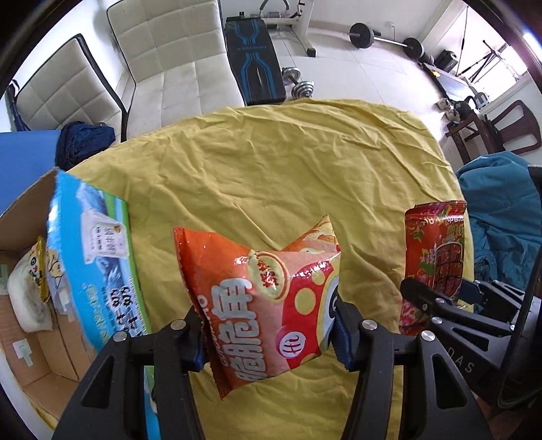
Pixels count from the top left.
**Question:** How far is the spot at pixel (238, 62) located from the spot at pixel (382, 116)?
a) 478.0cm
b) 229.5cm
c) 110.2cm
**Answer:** c

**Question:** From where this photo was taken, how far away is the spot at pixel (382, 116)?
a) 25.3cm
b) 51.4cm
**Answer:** a

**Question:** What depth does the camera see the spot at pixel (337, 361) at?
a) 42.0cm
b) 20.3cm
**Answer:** b

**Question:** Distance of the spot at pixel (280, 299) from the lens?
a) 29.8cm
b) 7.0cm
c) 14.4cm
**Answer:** b

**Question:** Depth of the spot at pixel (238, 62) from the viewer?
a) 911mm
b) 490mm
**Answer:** a

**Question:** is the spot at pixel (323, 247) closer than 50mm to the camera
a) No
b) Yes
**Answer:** a

